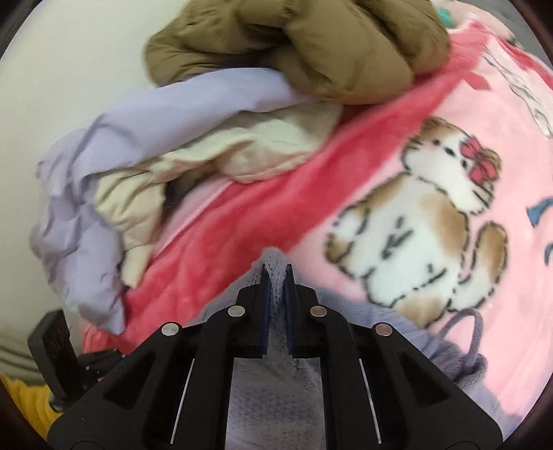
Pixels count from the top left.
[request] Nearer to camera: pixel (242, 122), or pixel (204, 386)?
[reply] Pixel (204, 386), it seems.
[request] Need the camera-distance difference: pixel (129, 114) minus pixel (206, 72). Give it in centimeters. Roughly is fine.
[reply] Looks like -4 centimetres.
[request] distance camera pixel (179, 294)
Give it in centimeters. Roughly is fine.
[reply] Approximately 21 centimetres.
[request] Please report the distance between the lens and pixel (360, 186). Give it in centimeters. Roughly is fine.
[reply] Estimated at 20 centimetres.
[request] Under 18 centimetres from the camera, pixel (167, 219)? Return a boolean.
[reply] false
